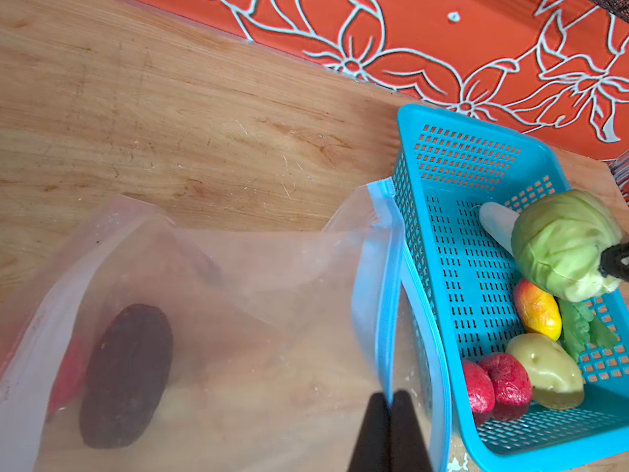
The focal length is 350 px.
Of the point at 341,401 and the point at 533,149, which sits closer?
the point at 341,401

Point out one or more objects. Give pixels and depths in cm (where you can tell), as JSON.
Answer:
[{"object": "teal perforated plastic basket", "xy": [468, 156], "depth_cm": 46.3}, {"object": "clear floppy plastic zip-top bag", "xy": [201, 286]}, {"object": "thin light-blue zipper", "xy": [379, 286]}, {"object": "dark toy avocado", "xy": [128, 375], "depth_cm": 29.6}]

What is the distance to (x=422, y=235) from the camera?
32.0 cm

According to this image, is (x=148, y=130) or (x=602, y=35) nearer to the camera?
(x=148, y=130)

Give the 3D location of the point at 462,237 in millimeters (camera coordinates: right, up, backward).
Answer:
(211, -2, -472)

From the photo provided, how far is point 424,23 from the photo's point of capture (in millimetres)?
506

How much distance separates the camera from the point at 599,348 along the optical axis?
0.37 m

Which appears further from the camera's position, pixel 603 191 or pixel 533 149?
pixel 603 191

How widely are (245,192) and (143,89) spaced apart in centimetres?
16.3

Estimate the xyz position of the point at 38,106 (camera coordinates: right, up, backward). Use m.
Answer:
(-0.261, 0.120, -0.400)

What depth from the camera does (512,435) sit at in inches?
11.67

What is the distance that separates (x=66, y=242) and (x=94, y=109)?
0.471 ft

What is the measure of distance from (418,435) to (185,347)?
11.52 inches

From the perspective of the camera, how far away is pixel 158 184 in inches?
15.58

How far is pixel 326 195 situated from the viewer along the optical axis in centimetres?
44.5

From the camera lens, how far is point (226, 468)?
306mm

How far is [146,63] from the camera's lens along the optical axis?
46.0cm

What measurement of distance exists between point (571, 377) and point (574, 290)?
140mm
